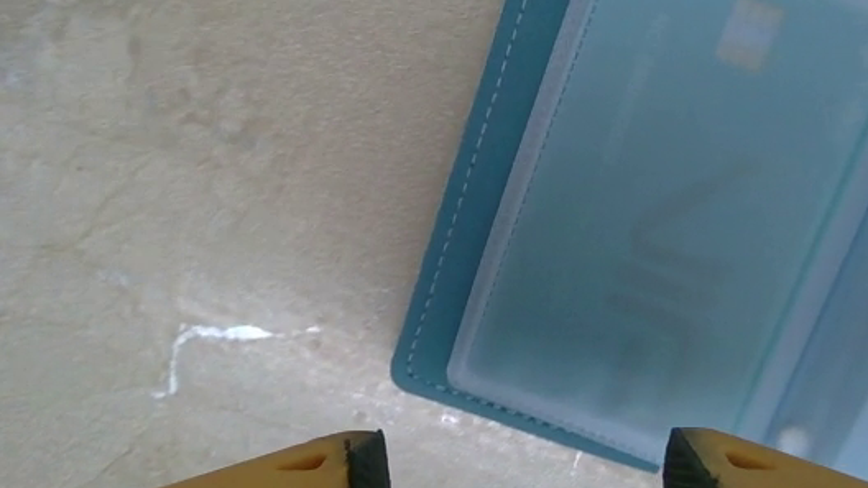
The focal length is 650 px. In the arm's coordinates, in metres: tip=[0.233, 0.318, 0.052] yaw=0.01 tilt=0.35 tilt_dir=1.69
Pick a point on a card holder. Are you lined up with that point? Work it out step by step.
Card holder: at (480, 217)
Where the gripper would land: (534, 379)
Gap right in the picture ≈ -0.011 m
Gap up in the picture ≈ 0.031 m
Picture right, in the arm's axes = (cos(yaw), sin(yaw)) = (cos(0.01), sin(0.01)) = (1.000, 0.010)
Picture up, in the arm's axes = (-sin(yaw), cos(yaw)) = (-0.010, 1.000)
Move = gap right * picture right + gap up * picture up = -0.011 * (1.000, 0.010) + 0.031 * (-0.010, 1.000) = (-0.011, 0.031) m
Goal = tip + move = (0.233, 0.318) + (-0.011, 0.031) = (0.222, 0.349) m
Length of the move = sqrt((-0.011)^2 + 0.031^2) = 0.033 m
Lined up (within 0.02 m)? 0.033 >= 0.02, so no
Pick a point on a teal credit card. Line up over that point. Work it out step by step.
Teal credit card: at (691, 181)
Where the gripper would land: (534, 379)
Gap right in the picture ≈ 0.028 m
Gap up in the picture ≈ 0.039 m
Picture right, in the arm's axes = (cos(yaw), sin(yaw)) = (cos(0.01), sin(0.01)) = (1.000, 0.010)
Picture up, in the arm's axes = (-sin(yaw), cos(yaw)) = (-0.010, 1.000)
Move = gap right * picture right + gap up * picture up = 0.028 * (1.000, 0.010) + 0.039 * (-0.010, 1.000) = (0.028, 0.039) m
Goal = tip + move = (0.233, 0.318) + (0.028, 0.039) = (0.261, 0.357) m
Length of the move = sqrt(0.028^2 + 0.039^2) = 0.048 m
Lined up before moving (within 0.02 m)? 0.048 >= 0.02, so no
